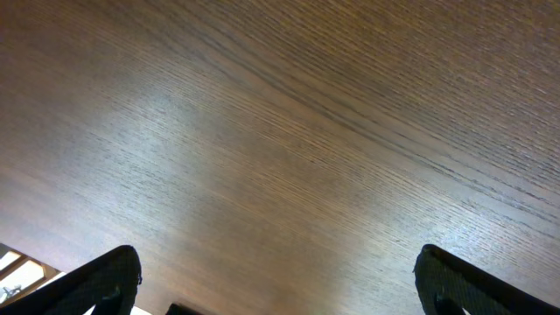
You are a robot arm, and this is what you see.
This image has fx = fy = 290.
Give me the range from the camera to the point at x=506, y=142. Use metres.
~0.164 m
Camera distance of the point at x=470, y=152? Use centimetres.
~17.2 cm
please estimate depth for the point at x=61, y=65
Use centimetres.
~21.4 cm
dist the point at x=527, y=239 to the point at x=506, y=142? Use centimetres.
~8.1 cm
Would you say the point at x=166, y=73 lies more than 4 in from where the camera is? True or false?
True
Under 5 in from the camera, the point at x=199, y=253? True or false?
False
